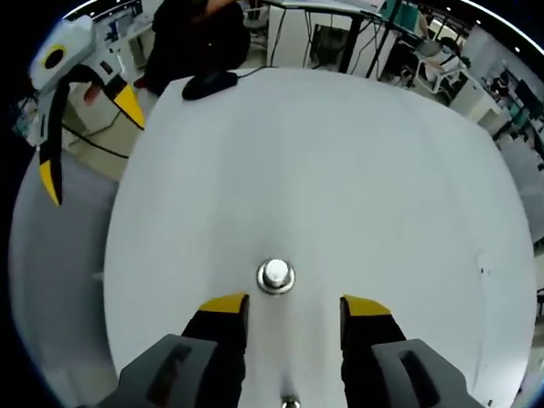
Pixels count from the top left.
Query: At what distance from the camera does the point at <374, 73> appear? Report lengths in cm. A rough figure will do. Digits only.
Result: 129
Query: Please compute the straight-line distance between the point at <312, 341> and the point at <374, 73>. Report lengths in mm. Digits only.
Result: 1952
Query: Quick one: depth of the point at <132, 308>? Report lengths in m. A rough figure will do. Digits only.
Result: 0.16
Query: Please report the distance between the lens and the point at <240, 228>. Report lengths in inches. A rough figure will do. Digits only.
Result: 8
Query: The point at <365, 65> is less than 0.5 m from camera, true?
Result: no
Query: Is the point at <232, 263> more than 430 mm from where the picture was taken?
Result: no
